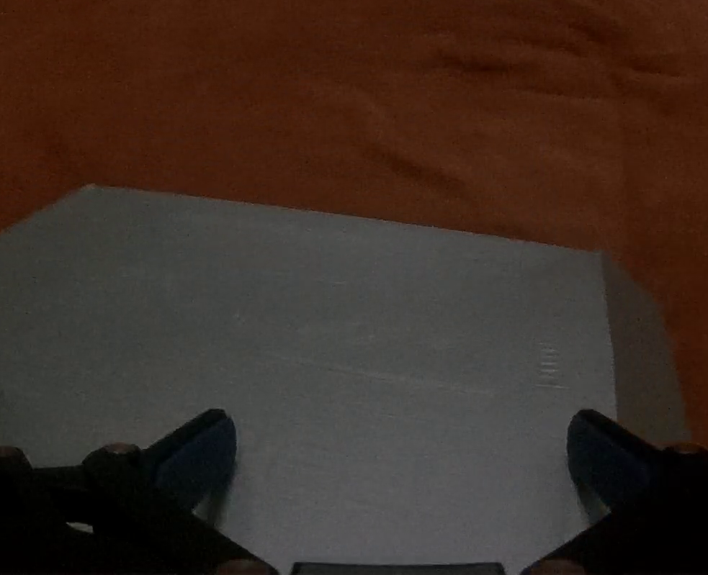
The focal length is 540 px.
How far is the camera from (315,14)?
1.333 ft

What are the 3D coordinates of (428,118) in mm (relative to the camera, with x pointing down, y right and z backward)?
(-126, 54, -381)

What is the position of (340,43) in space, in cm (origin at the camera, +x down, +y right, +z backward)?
(-19.6, -1.5, -40.0)

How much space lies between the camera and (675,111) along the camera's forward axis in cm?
36.6

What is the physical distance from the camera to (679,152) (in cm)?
35.8

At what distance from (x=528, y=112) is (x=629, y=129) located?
3.28 inches

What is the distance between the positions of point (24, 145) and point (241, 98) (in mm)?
187

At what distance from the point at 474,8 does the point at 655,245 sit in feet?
0.800

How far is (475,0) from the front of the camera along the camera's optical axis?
39.9 cm

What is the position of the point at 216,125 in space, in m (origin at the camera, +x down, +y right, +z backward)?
(-0.117, -0.102, -0.370)

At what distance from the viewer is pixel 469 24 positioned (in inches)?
15.75

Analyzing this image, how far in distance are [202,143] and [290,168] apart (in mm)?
70

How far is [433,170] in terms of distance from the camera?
36.3 centimetres

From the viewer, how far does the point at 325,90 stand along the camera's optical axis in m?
0.385

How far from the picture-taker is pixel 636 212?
348 millimetres

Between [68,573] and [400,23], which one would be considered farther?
[400,23]

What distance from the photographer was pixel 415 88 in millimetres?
393

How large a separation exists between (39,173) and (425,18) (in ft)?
1.103

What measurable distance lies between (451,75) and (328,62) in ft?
0.322

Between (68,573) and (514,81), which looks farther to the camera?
(514,81)
